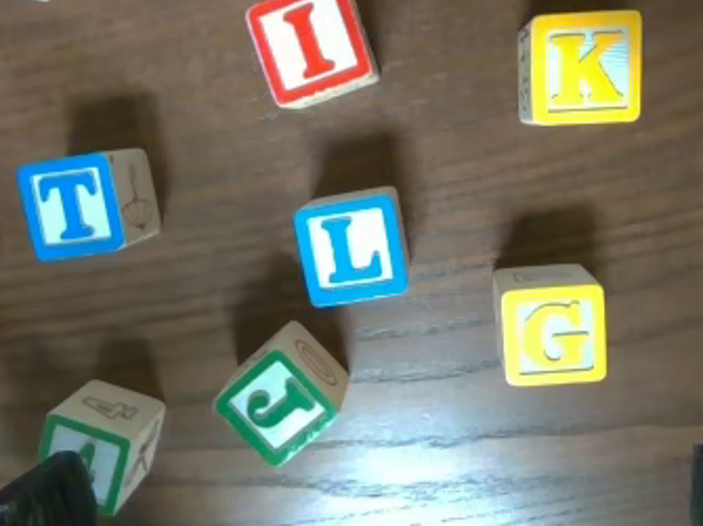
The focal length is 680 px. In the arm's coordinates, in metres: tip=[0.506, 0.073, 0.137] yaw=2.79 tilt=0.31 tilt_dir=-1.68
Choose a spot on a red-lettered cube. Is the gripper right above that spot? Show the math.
Red-lettered cube: at (313, 51)
Going straight down, the gripper lands at: (409, 294)
Offset right in the image ≈ -0.027 m
Offset up in the image ≈ 0.077 m
Image right, in the arm's axes = (cos(yaw), sin(yaw)) = (cos(2.79), sin(2.79)) = (-0.939, 0.344)
Image up, in the arm's axes = (-sin(yaw), cos(yaw)) = (-0.344, -0.939)
Move = offset right * image right + offset up * image up = -0.027 * (-0.939, 0.344) + 0.077 * (-0.344, -0.939) = (-0.001, -0.082) m
Target = tip + move = (0.506, 0.073) + (-0.001, -0.082) = (0.505, -0.009) m
Length of the move = sqrt((-0.001)^2 + (-0.082)^2) = 0.082 m
Lined up (within 0.02 m)? 0.082 >= 0.02, so no
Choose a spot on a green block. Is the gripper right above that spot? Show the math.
Green block: at (271, 405)
Going straight down, the gripper lands at: (409, 294)
Offset right in the image ≈ -0.042 m
Offset up in the image ≈ -0.030 m
Image right, in the arm's axes = (cos(yaw), sin(yaw)) = (cos(2.79), sin(2.79)) = (-0.939, 0.344)
Image up, in the arm's axes = (-sin(yaw), cos(yaw)) = (-0.344, -0.939)
Move = offset right * image right + offset up * image up = -0.042 * (-0.939, 0.344) + (-0.030) * (-0.344, -0.939) = (0.050, 0.014) m
Target = tip + move = (0.506, 0.073) + (0.050, 0.014) = (0.556, 0.087) m
Length of the move = sqrt(0.050^2 + 0.014^2) = 0.052 m
Lined up (within 0.02 m)? 0.052 >= 0.02, so no
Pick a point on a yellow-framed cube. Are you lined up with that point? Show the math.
Yellow-framed cube: at (580, 49)
Going straight down, the gripper lands at: (409, 294)
Offset right in the image ≈ 0.047 m
Offset up in the image ≈ 0.078 m
Image right, in the arm's axes = (cos(yaw), sin(yaw)) = (cos(2.79), sin(2.79)) = (-0.939, 0.344)
Image up, in the arm's axes = (-sin(yaw), cos(yaw)) = (-0.344, -0.939)
Move = offset right * image right + offset up * image up = 0.047 * (-0.939, 0.344) + 0.078 * (-0.344, -0.939) = (-0.071, -0.057) m
Target = tip + move = (0.506, 0.073) + (-0.071, -0.057) = (0.435, 0.016) m
Length of the move = sqrt((-0.071)^2 + (-0.057)^2) = 0.091 m
Lined up (within 0.02 m)? 0.091 >= 0.02, so no
